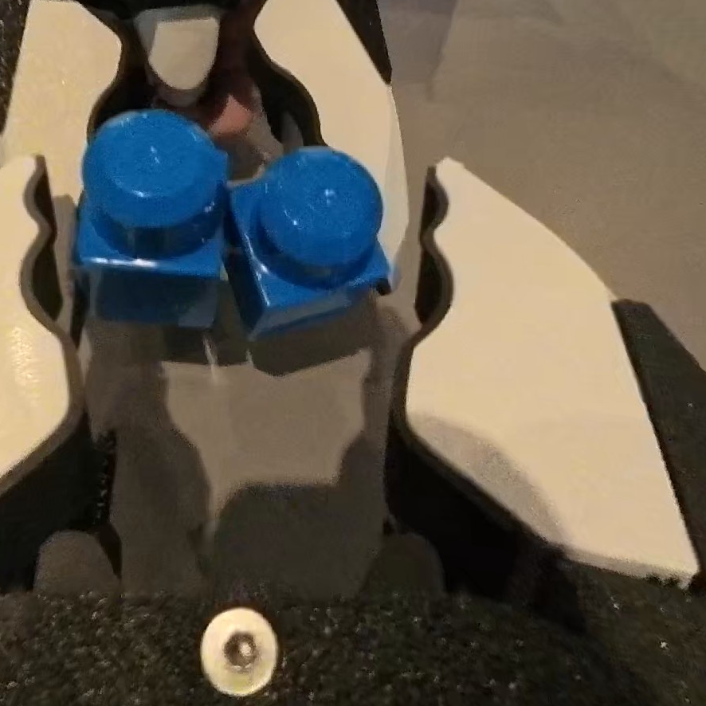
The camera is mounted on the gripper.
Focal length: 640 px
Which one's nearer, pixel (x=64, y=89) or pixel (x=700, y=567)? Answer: The closer one is pixel (x=700, y=567).
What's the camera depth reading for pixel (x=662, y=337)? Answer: Around 9.1 cm.
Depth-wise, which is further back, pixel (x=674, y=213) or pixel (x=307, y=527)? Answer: It would be pixel (x=674, y=213).
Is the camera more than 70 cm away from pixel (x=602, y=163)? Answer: no
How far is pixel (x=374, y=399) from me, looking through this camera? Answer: Depth: 22.3 cm.
